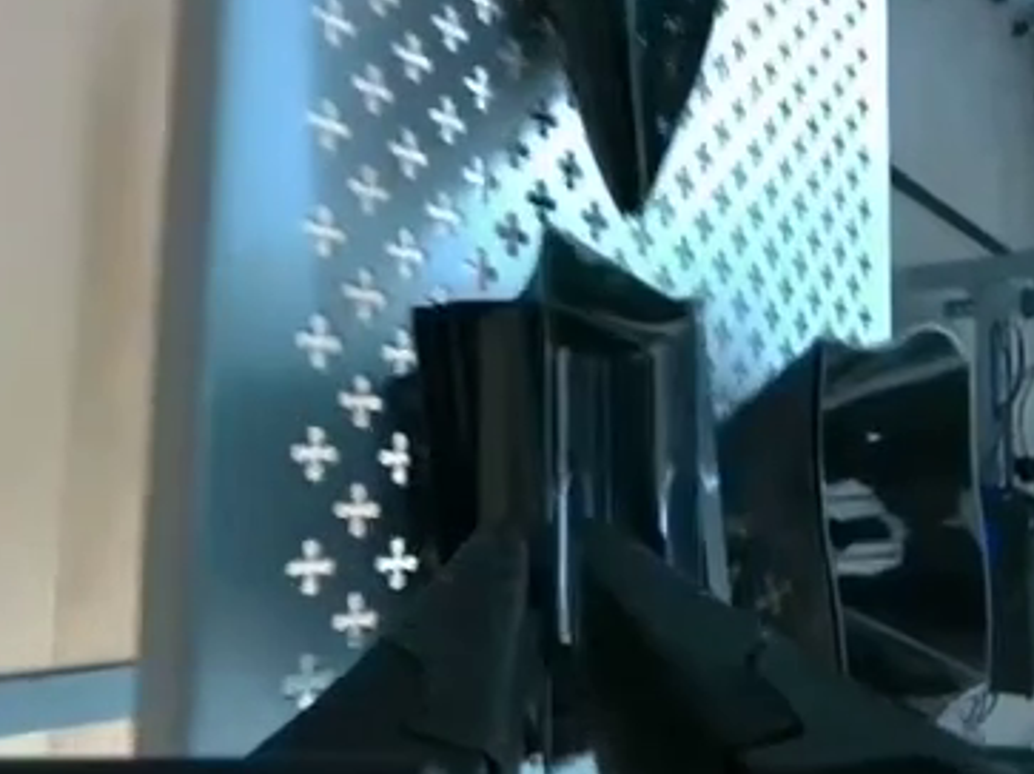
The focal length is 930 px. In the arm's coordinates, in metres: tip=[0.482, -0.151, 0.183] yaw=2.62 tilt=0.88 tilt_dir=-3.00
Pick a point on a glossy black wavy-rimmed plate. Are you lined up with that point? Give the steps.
Glossy black wavy-rimmed plate: at (568, 445)
Going straight down, the gripper lands at: (366, 567)
Offset right in the image ≈ 0.017 m
Offset up in the image ≈ 0.018 m
Image right, in the arm's axes = (cos(yaw), sin(yaw)) = (cos(2.62), sin(2.62)) = (-0.867, 0.498)
Image up, in the arm's axes = (-sin(yaw), cos(yaw)) = (-0.498, -0.867)
Move = offset right × image right + offset up × image up = 0.017 × (-0.867, 0.498) + 0.018 × (-0.498, -0.867) = (-0.024, -0.007) m
Goal = tip + move = (0.482, -0.151) + (-0.024, -0.007) = (0.458, -0.158) m
Length of the move = √((-0.024)² + (-0.007)²) = 0.025 m
Lined up (within 0.02 m)? 0.025 ≥ 0.02, so no
